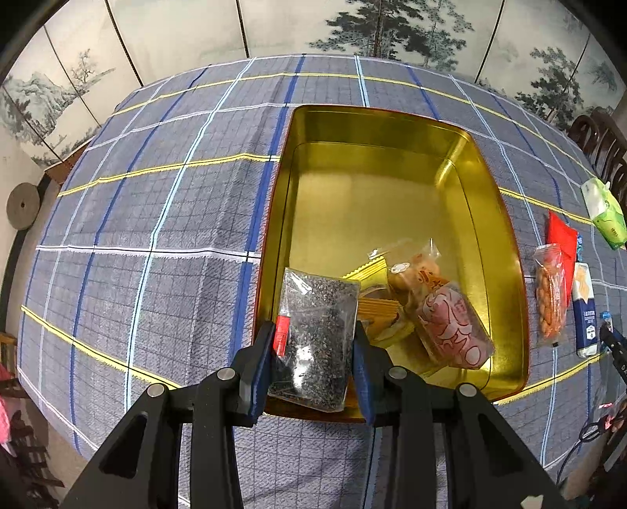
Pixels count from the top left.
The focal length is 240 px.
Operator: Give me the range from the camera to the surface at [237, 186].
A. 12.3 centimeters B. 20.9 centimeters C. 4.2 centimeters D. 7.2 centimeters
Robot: B
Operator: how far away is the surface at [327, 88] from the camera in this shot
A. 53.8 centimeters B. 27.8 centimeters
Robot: B
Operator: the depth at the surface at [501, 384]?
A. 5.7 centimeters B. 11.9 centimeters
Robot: B
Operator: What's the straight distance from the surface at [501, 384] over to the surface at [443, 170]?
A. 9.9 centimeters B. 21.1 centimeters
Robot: B
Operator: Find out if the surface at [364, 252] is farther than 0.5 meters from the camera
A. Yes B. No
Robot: B
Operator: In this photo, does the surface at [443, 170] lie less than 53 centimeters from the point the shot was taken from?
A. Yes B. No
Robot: A
